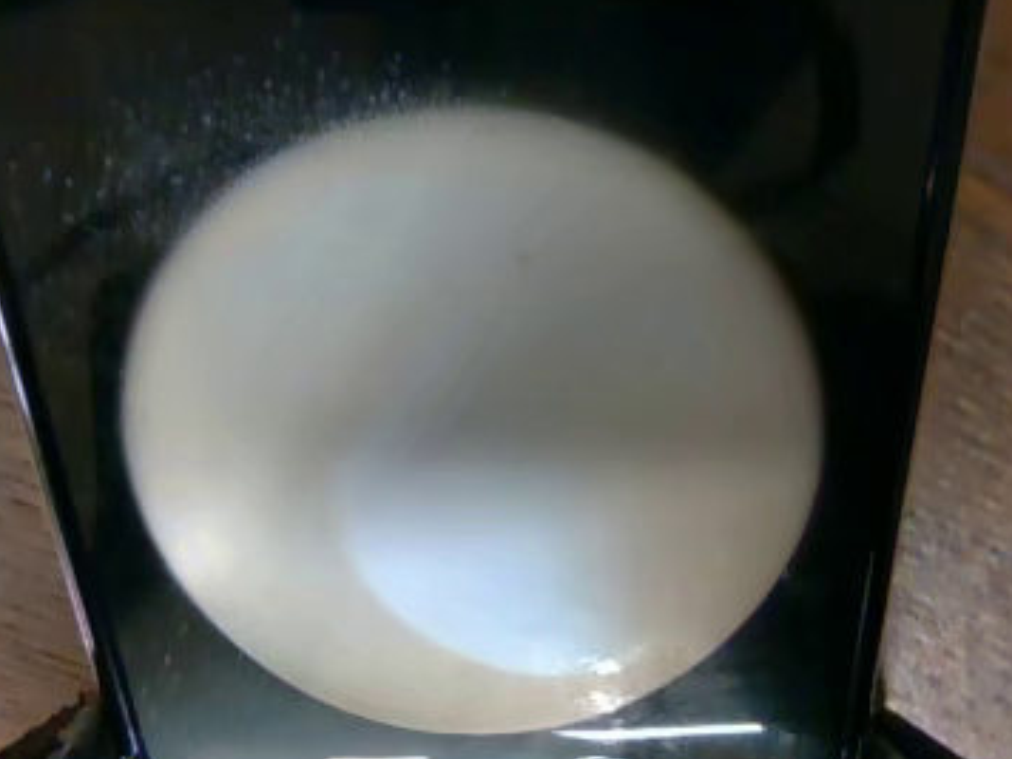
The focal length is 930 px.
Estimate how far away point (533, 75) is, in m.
0.067
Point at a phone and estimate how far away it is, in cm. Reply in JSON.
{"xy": [149, 44], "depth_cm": 6.7}
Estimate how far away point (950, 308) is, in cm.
7.9
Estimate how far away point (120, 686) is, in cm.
8.8
